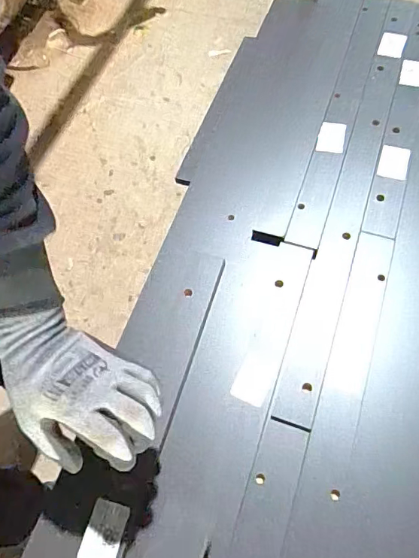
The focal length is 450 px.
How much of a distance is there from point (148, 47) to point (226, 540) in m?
1.73

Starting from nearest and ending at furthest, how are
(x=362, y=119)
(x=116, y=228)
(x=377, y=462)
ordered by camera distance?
(x=377, y=462), (x=362, y=119), (x=116, y=228)

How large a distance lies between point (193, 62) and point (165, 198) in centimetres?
62.7

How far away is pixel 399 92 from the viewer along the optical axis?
0.73 meters

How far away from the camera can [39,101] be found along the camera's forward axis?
1.69 meters

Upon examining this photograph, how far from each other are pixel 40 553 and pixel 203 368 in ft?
0.89

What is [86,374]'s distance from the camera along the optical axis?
40.3 cm

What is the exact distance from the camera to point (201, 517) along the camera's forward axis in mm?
522

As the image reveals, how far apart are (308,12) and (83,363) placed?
0.86m

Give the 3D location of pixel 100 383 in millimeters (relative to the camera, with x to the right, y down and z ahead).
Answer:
(-95, 91, 401)

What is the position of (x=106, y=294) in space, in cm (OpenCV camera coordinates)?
(-30.6, 4.4, 134.9)

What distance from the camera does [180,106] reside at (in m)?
1.62

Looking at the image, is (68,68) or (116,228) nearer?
(116,228)

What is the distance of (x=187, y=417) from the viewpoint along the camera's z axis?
567 millimetres

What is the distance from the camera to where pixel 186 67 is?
1683 mm

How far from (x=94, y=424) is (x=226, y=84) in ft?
2.87

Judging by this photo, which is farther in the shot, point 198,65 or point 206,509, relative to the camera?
point 198,65

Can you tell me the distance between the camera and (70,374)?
399 mm

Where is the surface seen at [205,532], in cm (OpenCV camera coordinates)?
(-0.4, 28.2, 51.4)

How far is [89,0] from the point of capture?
6.041 feet

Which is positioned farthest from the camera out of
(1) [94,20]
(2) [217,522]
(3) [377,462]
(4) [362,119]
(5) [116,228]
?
(1) [94,20]

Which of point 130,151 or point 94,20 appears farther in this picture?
point 94,20

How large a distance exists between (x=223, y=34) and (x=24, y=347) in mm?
1712
